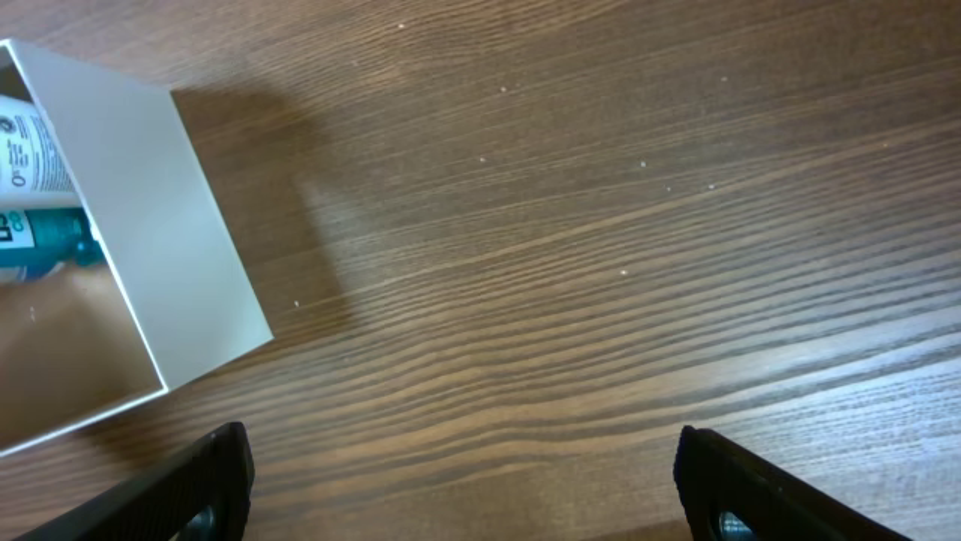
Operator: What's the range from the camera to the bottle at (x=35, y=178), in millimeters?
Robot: 236 mm
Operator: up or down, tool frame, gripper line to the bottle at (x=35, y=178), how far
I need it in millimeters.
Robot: 13 mm up
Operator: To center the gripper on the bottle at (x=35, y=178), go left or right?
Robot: left
